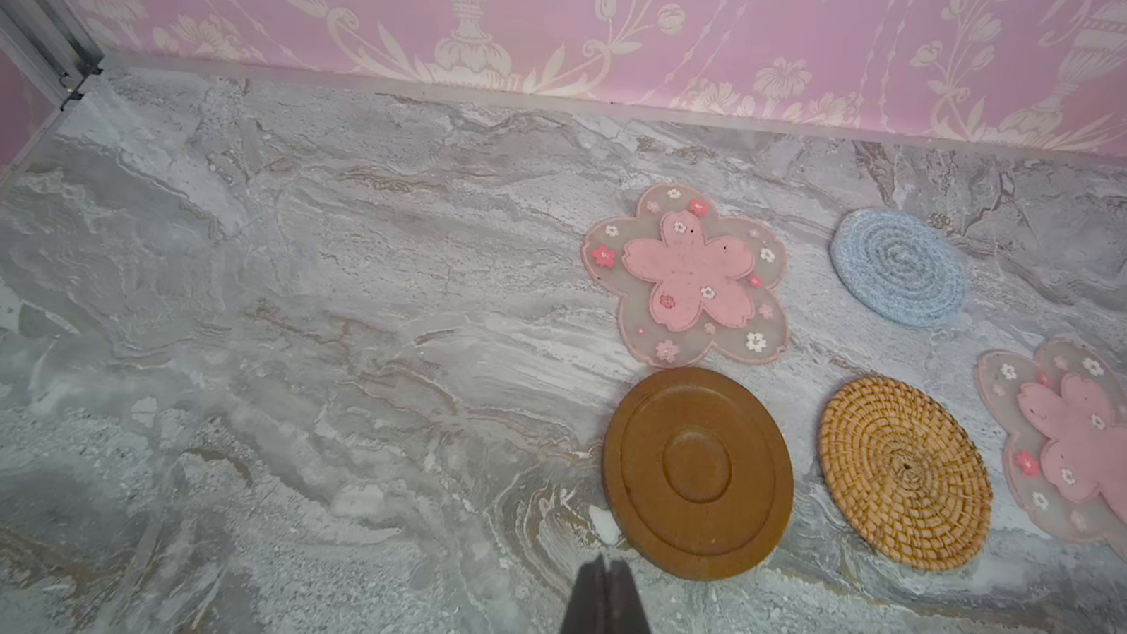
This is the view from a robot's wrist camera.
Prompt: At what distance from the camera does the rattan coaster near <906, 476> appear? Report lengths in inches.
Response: That's 11.4 inches.

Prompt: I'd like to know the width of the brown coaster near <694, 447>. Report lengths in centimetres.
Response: About 10.9 centimetres.

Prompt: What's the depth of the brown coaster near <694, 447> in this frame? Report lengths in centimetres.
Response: Depth: 27.8 centimetres.

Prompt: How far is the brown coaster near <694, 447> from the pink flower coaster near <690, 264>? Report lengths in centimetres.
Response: Somewhere around 12.8 centimetres.

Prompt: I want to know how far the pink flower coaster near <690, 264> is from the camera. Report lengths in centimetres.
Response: 34.8 centimetres, roughly.

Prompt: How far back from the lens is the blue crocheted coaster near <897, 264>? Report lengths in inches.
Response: 14.6 inches from the camera.

